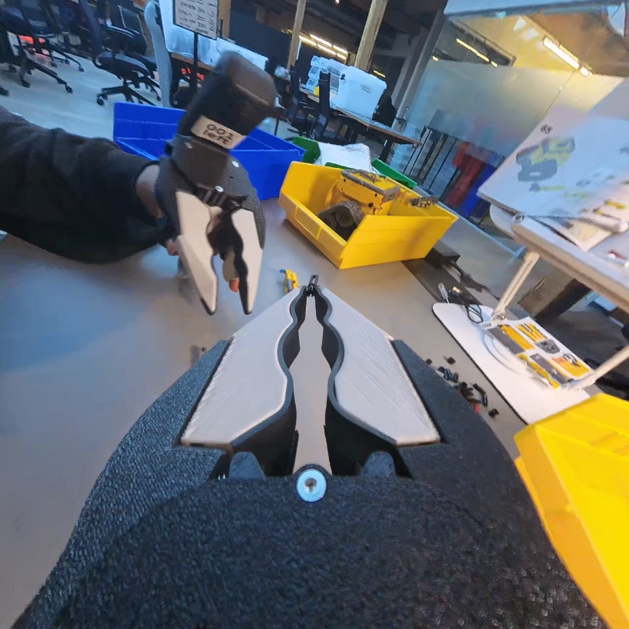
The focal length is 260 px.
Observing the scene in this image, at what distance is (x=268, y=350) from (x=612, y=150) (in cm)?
44.8

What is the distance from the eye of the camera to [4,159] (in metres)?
0.245

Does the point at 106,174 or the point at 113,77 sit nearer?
the point at 106,174

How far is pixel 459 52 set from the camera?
439.9 centimetres

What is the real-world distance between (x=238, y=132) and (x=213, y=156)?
3.5cm

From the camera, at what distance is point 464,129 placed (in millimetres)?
4331

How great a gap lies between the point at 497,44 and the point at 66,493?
633.8 cm

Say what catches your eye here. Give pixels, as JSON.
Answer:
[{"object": "small black pin", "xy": [312, 285]}]

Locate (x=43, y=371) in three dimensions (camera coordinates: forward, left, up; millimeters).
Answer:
(200, 206, -43)

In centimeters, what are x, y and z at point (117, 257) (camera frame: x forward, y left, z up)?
(30.9, 23.1, 6.6)

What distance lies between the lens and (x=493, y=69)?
3.916 m

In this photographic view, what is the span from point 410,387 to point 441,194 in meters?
5.747

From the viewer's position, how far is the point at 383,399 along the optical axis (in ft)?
0.241

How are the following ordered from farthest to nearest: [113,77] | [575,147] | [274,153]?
[113,77] > [274,153] > [575,147]

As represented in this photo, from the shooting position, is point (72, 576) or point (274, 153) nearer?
point (72, 576)

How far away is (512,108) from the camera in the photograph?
12.172 feet

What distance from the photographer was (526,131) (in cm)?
358.0

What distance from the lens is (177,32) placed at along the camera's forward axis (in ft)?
6.339
